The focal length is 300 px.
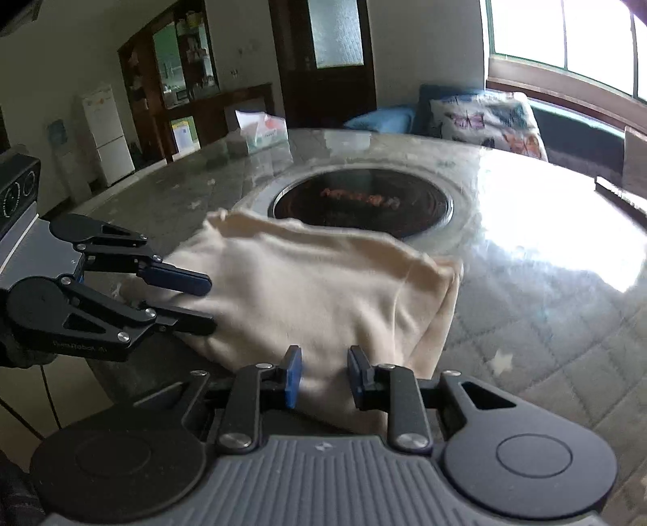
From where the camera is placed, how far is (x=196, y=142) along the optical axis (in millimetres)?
3931

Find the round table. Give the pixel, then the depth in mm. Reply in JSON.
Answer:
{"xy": [546, 308], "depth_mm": 201}

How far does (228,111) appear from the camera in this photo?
2.580 meters

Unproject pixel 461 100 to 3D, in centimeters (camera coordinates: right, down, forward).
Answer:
(76.1, -99.7, 131.4)

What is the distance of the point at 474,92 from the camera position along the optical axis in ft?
4.647

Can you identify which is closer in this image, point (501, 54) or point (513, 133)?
point (513, 133)

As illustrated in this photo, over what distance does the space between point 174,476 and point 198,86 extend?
3.249 m

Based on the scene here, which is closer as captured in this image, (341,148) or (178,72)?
(341,148)

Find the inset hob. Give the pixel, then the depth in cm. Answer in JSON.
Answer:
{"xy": [362, 202], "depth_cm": 37.0}

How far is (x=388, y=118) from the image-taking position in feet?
4.452

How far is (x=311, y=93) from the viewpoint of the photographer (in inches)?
88.44

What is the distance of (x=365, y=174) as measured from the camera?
44.4 cm

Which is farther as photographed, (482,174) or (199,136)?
(199,136)

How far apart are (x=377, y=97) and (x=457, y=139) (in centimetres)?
86.9

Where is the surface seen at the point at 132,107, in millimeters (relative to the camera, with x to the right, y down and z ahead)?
(-2929, -2649, 3341)

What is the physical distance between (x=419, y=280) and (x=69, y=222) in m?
0.282

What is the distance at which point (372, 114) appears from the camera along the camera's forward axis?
4.695ft

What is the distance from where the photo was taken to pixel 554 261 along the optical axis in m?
0.241

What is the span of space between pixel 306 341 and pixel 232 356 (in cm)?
5.3
